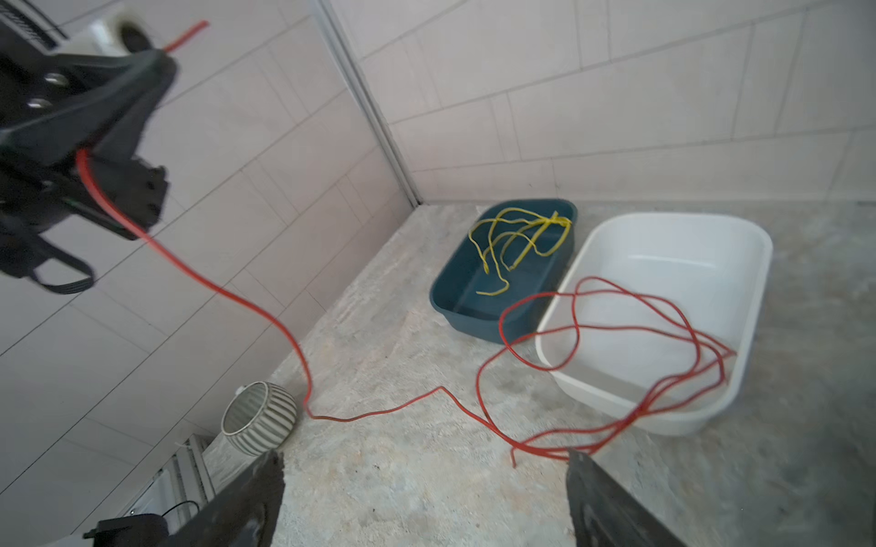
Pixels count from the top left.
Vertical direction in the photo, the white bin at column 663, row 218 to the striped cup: down.
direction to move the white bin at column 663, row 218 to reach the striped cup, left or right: left
